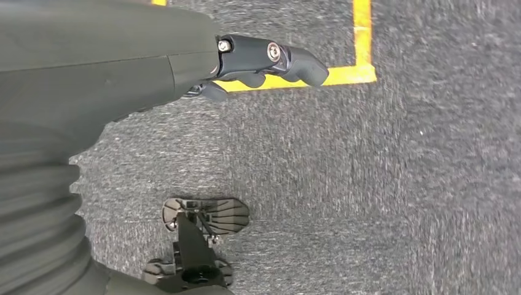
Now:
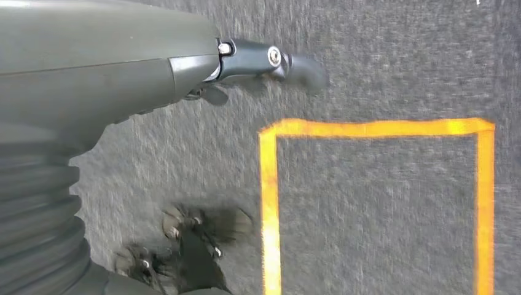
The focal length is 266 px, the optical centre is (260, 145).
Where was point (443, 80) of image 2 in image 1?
[444, 36]
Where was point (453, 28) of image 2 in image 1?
out of view
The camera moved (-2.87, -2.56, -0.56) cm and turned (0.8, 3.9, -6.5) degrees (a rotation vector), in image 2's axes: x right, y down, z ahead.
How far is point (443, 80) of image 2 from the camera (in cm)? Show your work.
In image 1: (444, 36)
Lens distortion: small
Corrected for the turn = (444, 36) rotated by (-0.8, -3.9, 6.5) degrees = (428, 64)
Parallax in y = 64 − 80 = -16 px
Pixels from centre = 64 − 145 = -81 px
Depth = (focal length × move down − pixels from centre × move ahead) ÷ parallax = (266 × (-2.56) − (-81) × (-0.56)) ÷ (-16) = (-680.96 − 45.36) ÷ (-16) = -726.32 ÷ (-16) = 45.4 cm
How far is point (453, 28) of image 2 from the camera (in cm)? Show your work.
In image 1: out of view, so can't triangulate
Depth ≈ 44.5 cm
